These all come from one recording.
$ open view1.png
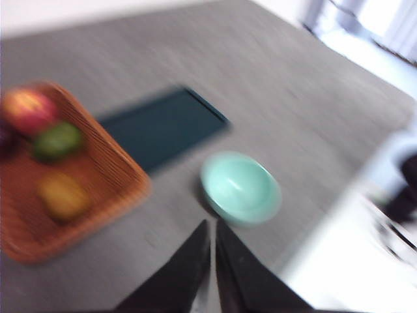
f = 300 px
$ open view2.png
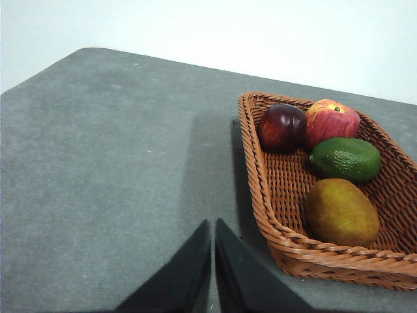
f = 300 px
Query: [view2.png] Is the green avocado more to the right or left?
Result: right
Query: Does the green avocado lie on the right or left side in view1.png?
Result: left
